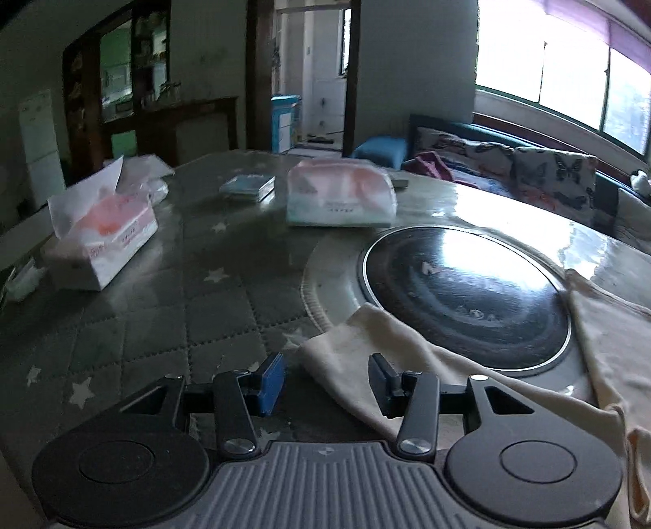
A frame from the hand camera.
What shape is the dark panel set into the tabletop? Round.
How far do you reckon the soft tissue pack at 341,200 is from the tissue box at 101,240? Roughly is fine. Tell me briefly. Just about 263 millimeters.
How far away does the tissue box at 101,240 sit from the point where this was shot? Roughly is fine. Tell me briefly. 240 millimeters from the camera.
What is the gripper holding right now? Nothing, it's empty.
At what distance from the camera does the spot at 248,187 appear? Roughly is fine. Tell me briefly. Looks like 419 millimeters.
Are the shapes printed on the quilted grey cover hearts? No, they are stars.
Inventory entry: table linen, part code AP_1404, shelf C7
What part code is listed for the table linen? AP_1404
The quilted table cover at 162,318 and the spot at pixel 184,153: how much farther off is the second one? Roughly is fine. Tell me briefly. About 2081 millimeters.
